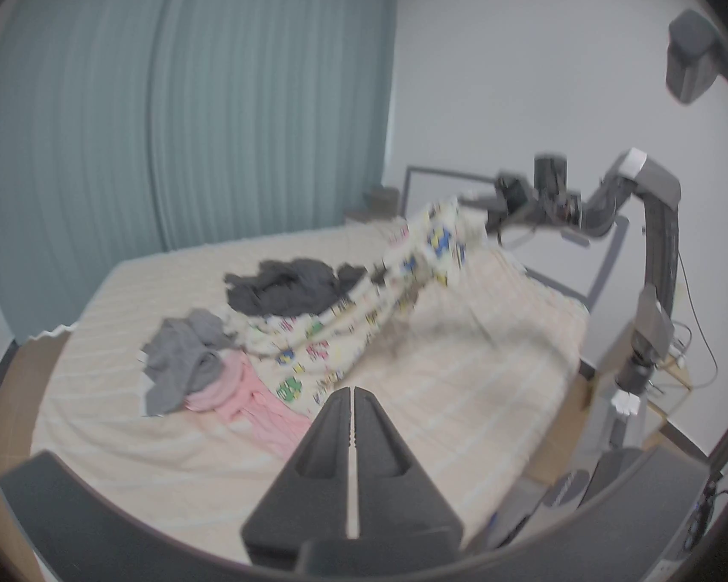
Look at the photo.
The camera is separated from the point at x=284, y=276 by 64 cm.
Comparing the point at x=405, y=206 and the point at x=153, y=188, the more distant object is the point at x=405, y=206.
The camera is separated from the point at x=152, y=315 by 53 cm.
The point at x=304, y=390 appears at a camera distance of 38 cm.
